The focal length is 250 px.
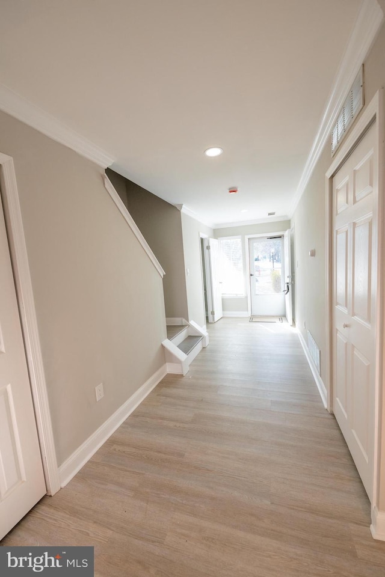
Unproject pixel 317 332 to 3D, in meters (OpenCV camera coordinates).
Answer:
(1.32, 0.46, 2.59)

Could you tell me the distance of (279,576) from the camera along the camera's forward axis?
3.52 feet

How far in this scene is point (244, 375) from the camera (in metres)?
3.03

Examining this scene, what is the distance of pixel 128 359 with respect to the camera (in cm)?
242

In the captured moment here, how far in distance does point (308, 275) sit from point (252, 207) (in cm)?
198

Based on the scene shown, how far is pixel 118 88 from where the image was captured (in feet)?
4.51

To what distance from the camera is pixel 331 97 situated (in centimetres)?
155

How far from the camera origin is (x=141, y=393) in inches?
103

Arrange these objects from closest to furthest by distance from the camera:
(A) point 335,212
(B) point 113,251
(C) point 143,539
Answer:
1. (C) point 143,539
2. (A) point 335,212
3. (B) point 113,251

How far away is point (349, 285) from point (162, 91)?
1620 millimetres

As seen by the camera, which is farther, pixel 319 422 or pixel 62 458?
pixel 319 422

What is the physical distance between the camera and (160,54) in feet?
3.87

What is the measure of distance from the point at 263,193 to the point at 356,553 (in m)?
3.65

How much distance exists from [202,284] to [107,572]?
4054 mm

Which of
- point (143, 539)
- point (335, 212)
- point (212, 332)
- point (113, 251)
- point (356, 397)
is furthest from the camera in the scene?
point (212, 332)

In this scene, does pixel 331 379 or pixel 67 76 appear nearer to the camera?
pixel 67 76

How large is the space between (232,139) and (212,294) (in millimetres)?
3742

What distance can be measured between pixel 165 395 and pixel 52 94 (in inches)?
105

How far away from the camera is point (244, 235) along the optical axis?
597 centimetres

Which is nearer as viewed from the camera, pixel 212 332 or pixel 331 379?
pixel 331 379

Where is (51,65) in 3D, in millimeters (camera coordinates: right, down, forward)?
(-686, -1086, 1199)

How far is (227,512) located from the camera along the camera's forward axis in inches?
54.1

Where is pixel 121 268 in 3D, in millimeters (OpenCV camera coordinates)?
(-682, -187, 2361)
